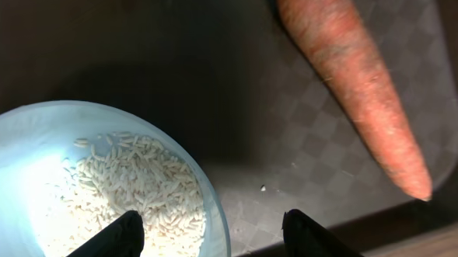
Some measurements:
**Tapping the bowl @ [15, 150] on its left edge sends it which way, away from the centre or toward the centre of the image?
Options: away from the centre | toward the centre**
toward the centre

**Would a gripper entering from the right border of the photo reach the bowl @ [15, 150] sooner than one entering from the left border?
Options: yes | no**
no

